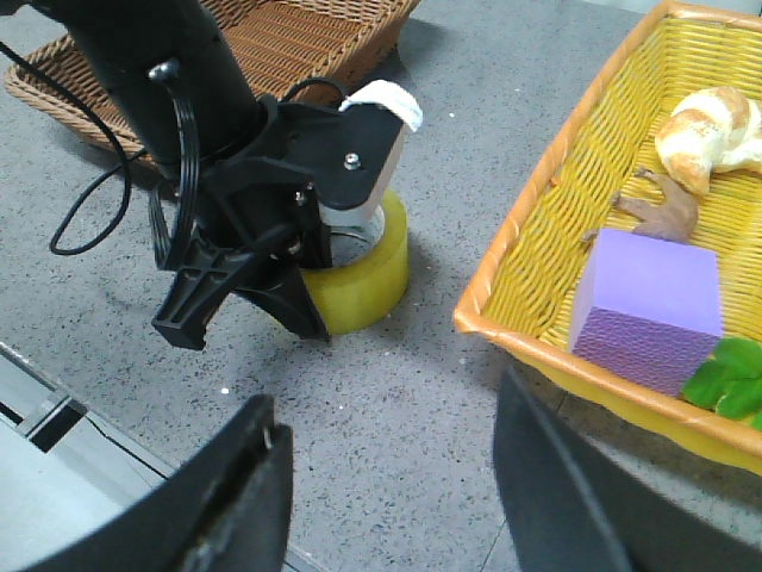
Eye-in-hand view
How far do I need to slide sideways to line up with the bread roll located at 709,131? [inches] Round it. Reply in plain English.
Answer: Lining my fingers up with the bread roll located at 709,131 takes a sideways move of 9 in to the right.
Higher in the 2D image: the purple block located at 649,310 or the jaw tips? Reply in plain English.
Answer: In the 2D image, the purple block located at 649,310 appears higher than the jaw tips.
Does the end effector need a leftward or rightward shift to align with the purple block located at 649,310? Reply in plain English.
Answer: Compared with the jaws, the purple block located at 649,310 is off to the right.
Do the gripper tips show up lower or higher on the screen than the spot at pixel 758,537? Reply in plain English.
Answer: In the photo, the gripper tips appear higher than the spot at pixel 758,537.
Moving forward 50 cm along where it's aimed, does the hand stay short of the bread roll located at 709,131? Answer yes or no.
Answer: No.
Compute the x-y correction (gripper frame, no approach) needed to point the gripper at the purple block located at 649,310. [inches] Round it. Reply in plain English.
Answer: Aligning the claw with the purple block located at 649,310 in gripper coordinates takes 5 in to the right and 2 in down.
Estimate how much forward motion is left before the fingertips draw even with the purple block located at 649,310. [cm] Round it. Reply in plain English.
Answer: The gripper's remaining advance to be level with the purple block located at 649,310 is 17 cm.
